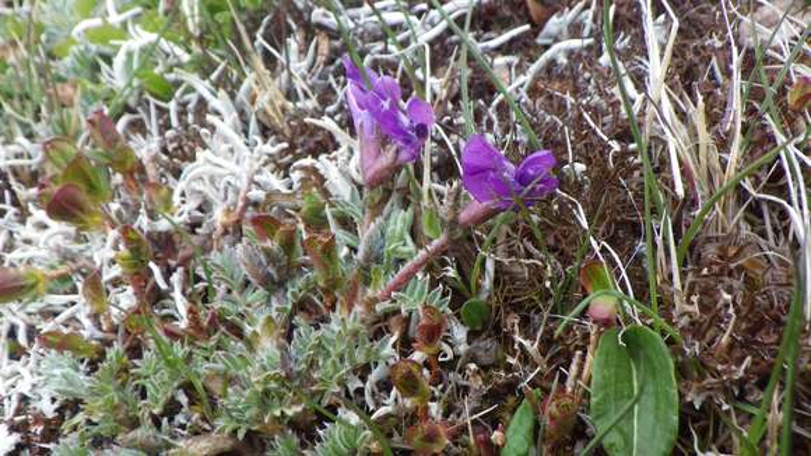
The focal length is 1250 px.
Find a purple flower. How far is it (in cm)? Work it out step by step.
Location: (385, 123)
Opposite edges: (347, 56), (397, 168)
Span in the image = sqrt((397 - 347)^2 + (168 - 56)^2) = 123 px
True span: about 1.9 cm
Distance from the camera = focal length * true span / span in the image = 1250 * 1.9 / 123 = 19.3 cm
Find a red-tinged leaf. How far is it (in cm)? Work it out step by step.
Location: (70, 344)
Opposite edges: (39, 336), (101, 351)
Span in the image = sqrt((101 - 39)^2 + (351 - 336)^2) = 64 px
True span: about 1.0 cm
Distance from the camera = focal length * true span / span in the image = 1250 * 1.0 / 64 = 19.5 cm
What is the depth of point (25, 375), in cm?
21.0
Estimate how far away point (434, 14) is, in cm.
24.3
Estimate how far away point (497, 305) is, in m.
0.194
